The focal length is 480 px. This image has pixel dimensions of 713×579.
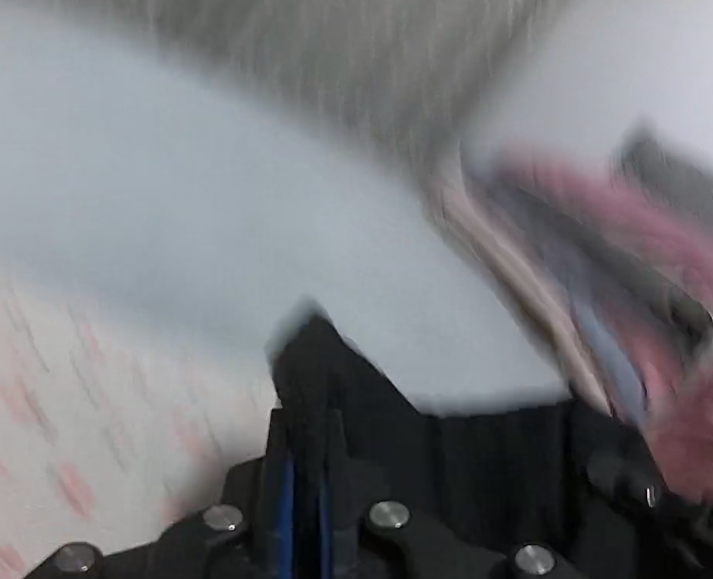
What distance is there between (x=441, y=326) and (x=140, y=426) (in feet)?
1.223

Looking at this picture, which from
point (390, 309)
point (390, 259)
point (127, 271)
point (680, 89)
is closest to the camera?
point (127, 271)

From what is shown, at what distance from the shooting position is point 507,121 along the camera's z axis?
2.071m

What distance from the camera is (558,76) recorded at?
1893 millimetres

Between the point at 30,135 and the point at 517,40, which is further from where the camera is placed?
the point at 517,40

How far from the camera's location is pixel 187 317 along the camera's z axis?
0.260 metres

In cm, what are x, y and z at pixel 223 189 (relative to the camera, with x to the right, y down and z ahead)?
(-12.8, -9.9, 44.3)

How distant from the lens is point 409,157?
90.59 inches

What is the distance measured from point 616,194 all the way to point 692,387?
40.9 cm

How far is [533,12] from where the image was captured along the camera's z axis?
1.969 metres

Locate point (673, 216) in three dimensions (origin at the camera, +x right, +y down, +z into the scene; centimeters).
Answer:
(52.0, -12.2, 64.2)

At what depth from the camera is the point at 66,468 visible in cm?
14.1

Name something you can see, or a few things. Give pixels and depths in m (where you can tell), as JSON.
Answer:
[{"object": "black garment", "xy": [484, 475]}, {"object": "pale blue blanket", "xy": [90, 166], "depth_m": 0.324}]

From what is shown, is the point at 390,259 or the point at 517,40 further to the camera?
the point at 517,40

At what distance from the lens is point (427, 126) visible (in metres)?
2.226

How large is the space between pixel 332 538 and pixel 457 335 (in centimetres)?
45.4

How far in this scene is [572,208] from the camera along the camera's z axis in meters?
0.801

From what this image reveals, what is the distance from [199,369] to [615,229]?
0.705 m
